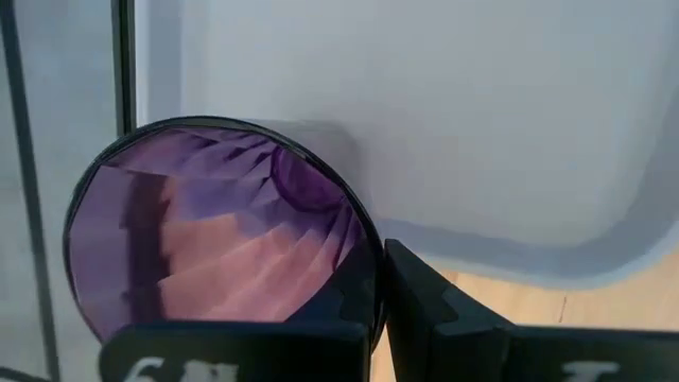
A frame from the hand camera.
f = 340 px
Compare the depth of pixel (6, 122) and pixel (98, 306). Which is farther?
pixel (6, 122)

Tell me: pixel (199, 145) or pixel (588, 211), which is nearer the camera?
pixel (199, 145)

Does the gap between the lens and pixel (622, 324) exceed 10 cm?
yes

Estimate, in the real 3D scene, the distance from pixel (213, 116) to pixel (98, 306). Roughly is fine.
15 cm

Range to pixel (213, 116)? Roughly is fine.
24 cm

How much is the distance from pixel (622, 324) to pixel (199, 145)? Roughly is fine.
28 cm

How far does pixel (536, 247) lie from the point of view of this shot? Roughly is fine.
22 cm

